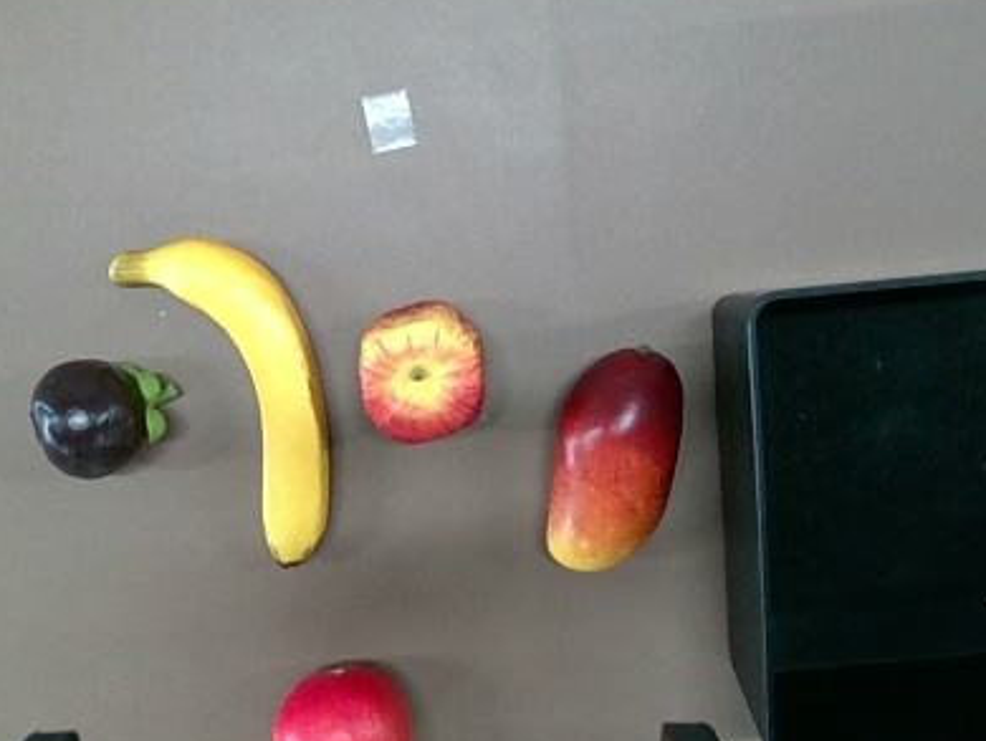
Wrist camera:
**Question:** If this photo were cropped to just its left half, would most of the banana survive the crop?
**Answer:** yes

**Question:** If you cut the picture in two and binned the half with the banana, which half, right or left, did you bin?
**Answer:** left

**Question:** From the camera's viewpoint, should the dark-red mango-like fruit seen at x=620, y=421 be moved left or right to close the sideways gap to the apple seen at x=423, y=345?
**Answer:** left

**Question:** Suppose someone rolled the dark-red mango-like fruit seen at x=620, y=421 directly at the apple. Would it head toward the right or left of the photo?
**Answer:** left

